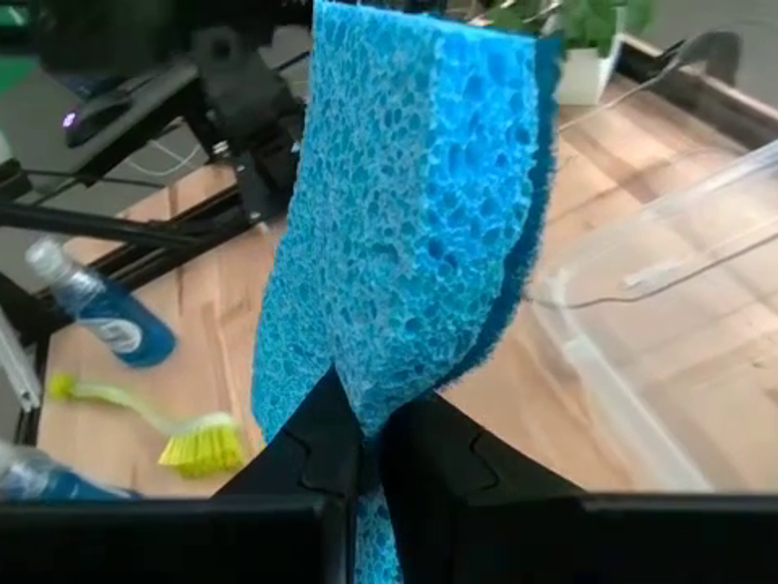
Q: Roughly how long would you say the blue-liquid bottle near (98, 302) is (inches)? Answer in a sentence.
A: The real-world length of the blue-liquid bottle near (98, 302) comes to approximately 6.7in.
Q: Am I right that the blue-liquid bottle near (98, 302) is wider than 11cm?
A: No.
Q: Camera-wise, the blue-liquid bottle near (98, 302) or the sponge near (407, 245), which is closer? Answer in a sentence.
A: Of the blue-liquid bottle near (98, 302) and the sponge near (407, 245), nearest the camera position is the sponge.
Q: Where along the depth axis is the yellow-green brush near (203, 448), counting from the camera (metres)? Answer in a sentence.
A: Seen from the camera, the yellow-green brush near (203, 448) lies at a depth of 0.434m.
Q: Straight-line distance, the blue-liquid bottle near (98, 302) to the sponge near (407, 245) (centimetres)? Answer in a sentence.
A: The estimated distance from the sponge near (407, 245) to the blue-liquid bottle near (98, 302) is 48.1cm.
